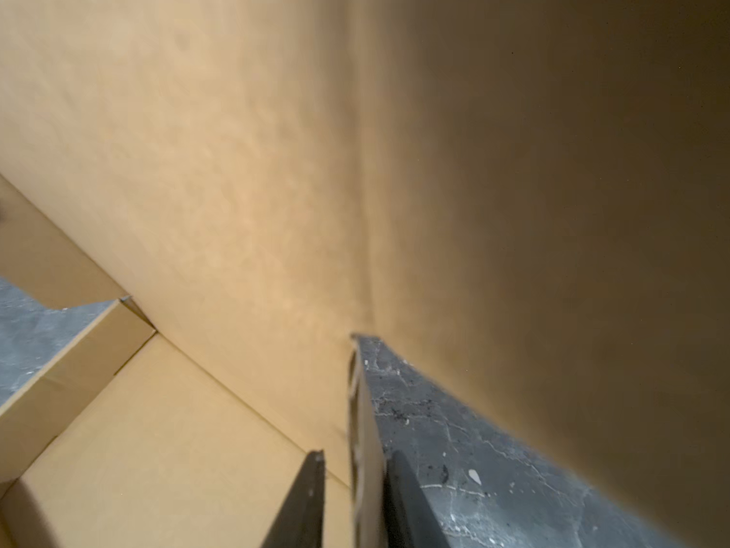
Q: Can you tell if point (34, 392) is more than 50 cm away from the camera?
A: nope
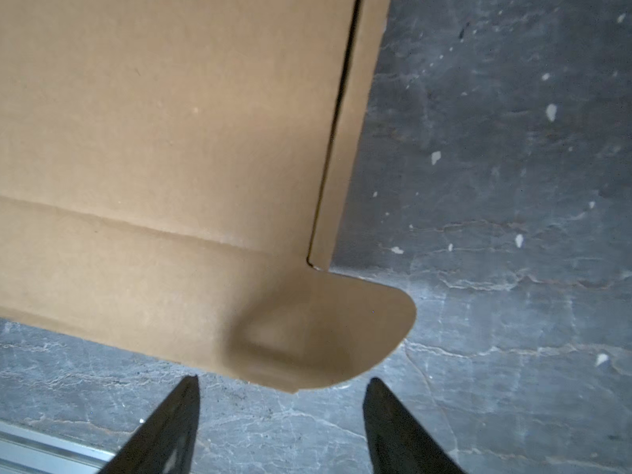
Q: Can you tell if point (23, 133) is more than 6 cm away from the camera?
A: yep
